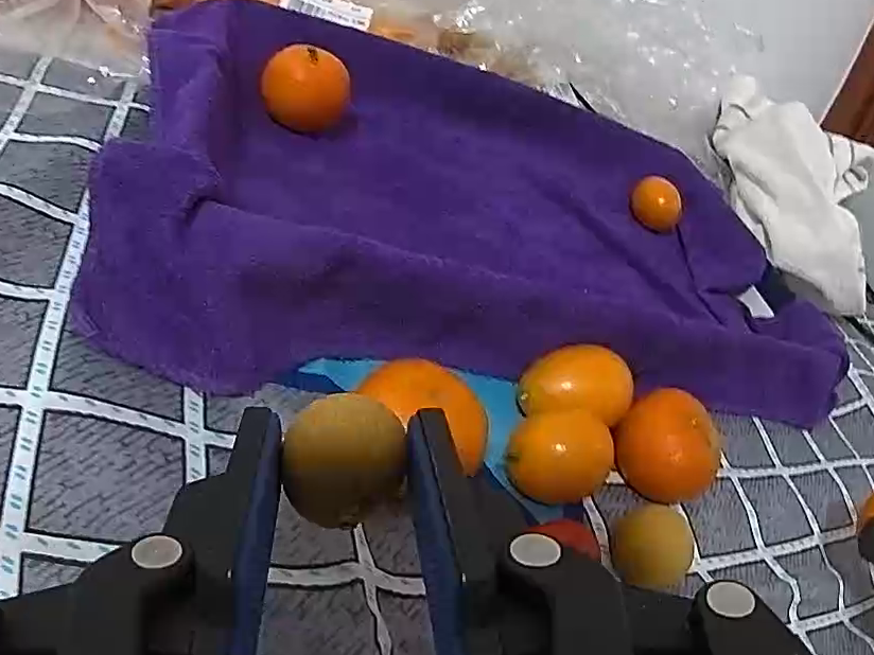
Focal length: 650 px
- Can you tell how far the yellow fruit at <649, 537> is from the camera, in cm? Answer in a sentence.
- The estimated depth of the yellow fruit at <649, 537> from the camera is 16.4 centimeters.
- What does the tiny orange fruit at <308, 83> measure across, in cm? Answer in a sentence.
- A gripper closing on the tiny orange fruit at <308, 83> needs an opening of about 4.2 centimeters.
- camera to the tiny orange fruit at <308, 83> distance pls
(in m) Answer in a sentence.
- Along the camera's viewing axis, the tiny orange fruit at <308, 83> is 0.286 meters out.
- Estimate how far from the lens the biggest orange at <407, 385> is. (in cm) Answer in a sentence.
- From the lens, the biggest orange at <407, 385> is about 16.9 centimeters away.
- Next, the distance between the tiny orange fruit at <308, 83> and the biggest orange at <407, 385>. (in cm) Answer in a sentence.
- The distance separating the tiny orange fruit at <308, 83> and the biggest orange at <407, 385> is roughly 16.6 centimeters.
